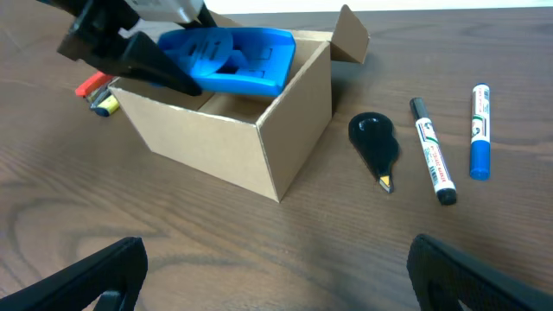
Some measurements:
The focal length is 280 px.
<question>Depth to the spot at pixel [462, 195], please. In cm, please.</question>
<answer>24.3 centimetres</answer>
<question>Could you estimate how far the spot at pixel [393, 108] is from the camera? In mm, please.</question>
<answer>336 millimetres</answer>
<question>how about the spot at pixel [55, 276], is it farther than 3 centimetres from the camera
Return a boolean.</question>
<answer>true</answer>
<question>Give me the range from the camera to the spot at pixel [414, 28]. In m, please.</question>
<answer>0.464 metres</answer>
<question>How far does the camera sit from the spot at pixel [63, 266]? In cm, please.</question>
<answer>26.4 centimetres</answer>
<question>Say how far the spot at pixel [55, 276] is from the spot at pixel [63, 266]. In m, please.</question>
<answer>0.261 metres</answer>
